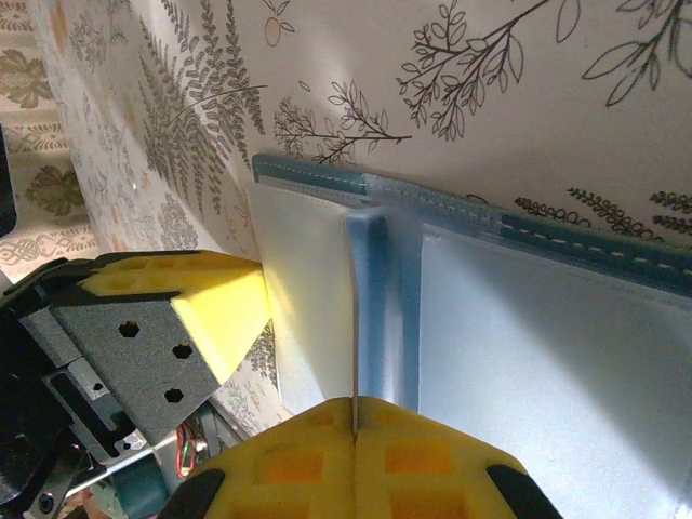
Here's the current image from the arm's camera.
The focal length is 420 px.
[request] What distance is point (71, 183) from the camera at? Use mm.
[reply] 579 millimetres.
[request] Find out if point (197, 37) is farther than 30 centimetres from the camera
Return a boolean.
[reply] False
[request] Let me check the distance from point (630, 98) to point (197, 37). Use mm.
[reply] 157 millimetres.
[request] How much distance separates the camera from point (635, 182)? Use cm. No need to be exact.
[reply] 6 centimetres.
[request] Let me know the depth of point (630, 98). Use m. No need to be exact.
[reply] 0.06 metres.
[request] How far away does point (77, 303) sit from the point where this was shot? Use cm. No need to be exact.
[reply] 13 centimetres.
